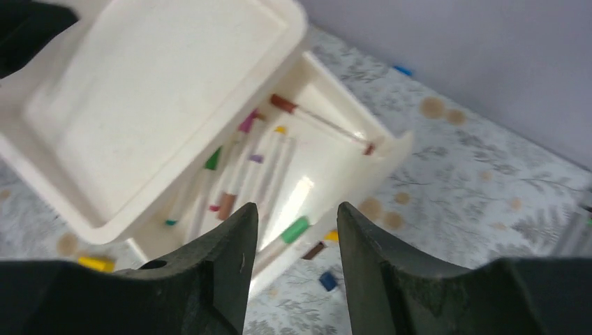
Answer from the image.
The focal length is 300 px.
Input: camera distance: the point at (x=140, y=228) less than the point at (x=199, y=271)?
Output: No.
Input: How far away does the point at (x=56, y=167) sit from the point where this was shot? Measure in inches. Digits only.
Output: 11.0
Input: Distance of the point at (x=199, y=271) relative to the point at (x=71, y=108)? Measure in inches. Digits only.
Output: 12.2
Input: From this vantage point, how far off is the point at (x=477, y=109)? Measure in inches. Digits only.
Output: 19.5
Input: The point at (x=279, y=262) is how far from the camera? Measure in inches. Digits only.
Output: 10.3
Input: The point at (x=71, y=108) is how far from the camera? Measure in inches. Digits only.
Output: 11.5
Input: What's the camera's distance to the point at (x=132, y=131)? Measure in inches. Digits only.
Output: 11.1
Input: How far is the point at (x=279, y=262) to the point at (x=56, y=167)? Measure in inches. Digits only.
Output: 8.9
